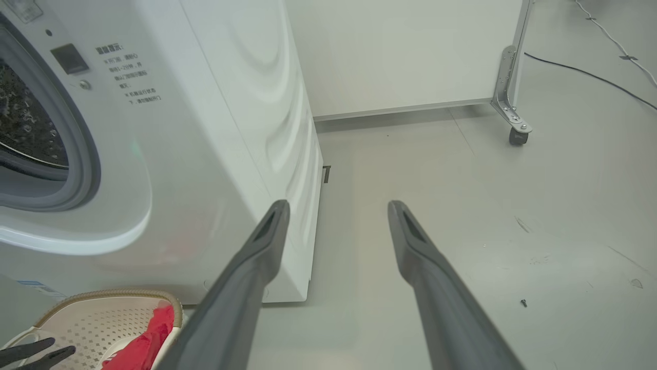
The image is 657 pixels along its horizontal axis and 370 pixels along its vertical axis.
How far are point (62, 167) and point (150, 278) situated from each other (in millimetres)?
212

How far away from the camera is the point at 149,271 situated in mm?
382

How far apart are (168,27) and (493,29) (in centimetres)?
77.2

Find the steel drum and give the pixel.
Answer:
(25, 129)

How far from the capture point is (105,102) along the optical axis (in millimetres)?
209

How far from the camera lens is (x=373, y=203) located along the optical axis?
0.629 metres

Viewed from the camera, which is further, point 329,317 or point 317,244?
point 317,244

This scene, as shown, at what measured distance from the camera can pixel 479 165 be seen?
66.9 centimetres

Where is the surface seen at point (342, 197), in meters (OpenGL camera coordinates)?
(0.040, -0.031, -0.663)

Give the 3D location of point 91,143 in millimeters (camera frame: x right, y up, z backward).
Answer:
(-234, 43, -242)

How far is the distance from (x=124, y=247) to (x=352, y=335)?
0.367 m

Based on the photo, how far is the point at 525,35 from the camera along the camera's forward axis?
2.096 ft

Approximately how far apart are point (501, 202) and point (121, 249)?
72.2 centimetres

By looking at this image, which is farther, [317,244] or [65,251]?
[317,244]

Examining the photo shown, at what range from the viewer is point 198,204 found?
0.271m

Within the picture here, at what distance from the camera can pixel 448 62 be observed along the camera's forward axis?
27.76 inches

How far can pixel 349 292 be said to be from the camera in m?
0.474
